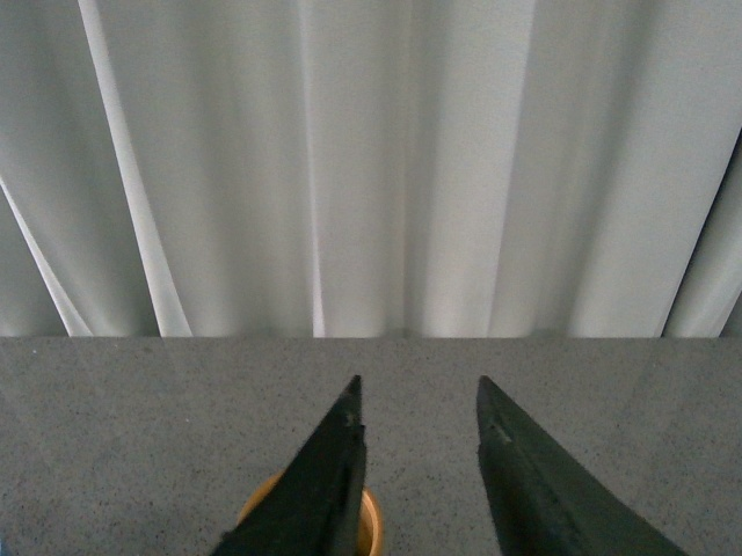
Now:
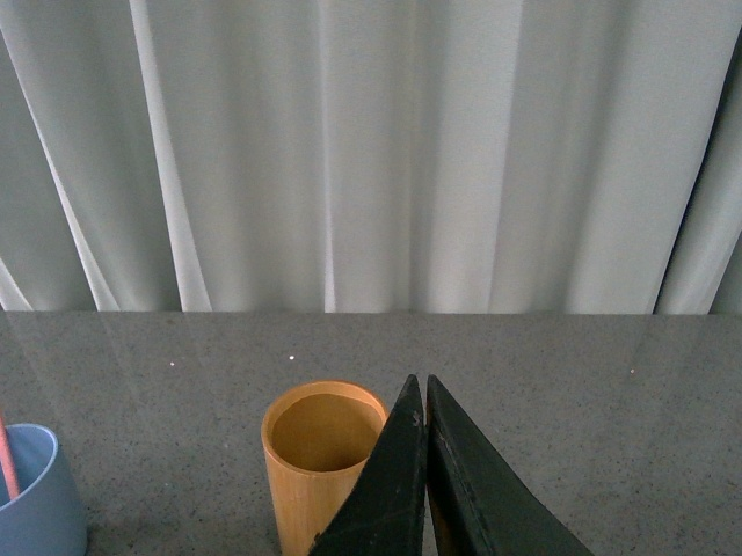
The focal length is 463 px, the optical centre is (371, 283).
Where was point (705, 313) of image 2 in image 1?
[716, 336]
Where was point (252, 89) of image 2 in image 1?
[227, 102]
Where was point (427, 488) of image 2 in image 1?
on the gripper
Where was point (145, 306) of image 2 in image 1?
[120, 332]
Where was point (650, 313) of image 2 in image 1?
[659, 336]
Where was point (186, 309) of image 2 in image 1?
[164, 335]
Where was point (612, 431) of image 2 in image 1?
[622, 483]
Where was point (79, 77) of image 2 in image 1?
[29, 89]
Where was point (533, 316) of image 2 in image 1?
[535, 341]
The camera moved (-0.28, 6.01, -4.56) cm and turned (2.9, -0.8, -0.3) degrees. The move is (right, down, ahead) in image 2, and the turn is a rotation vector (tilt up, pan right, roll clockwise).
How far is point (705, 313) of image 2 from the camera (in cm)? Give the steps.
Match in image 1: (716, 336)
Lens distortion: small
Without the rotation = (716, 336) rotated by (-2.9, 0.8, 0.3) degrees = (728, 362)
Disparity in y = 362 - 313 = 49 px
Pixels from centre = 362 - 283 = 79 px
Depth = (focal length × move down - pixels from centre × move ahead) / disparity = (463 × 6.01 - 79 × (-4.56)) / 49 = (2782.63 - (-360.24)) / 49 = 3142.87 / 49 = 64.1 cm
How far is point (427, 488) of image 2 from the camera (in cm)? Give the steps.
Match in image 1: it moves with the camera, so can't triangulate
Estimated depth ≈ 8.6 cm
